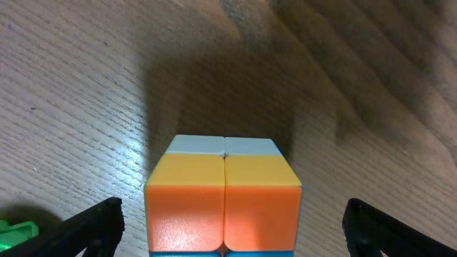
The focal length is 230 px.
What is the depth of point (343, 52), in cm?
11.1
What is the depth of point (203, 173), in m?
0.08
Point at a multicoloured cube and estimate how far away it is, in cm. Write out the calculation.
Position in the image: (223, 186)
Edge pixels: (145, 195), (300, 195)
Size in the image = 300 - 145 = 155 px
Real size ≈ 4.8 cm
Distance = focal length · real size / size in the image = 230 · 4.8 / 155 = 7.1 cm
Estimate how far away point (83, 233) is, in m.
0.07
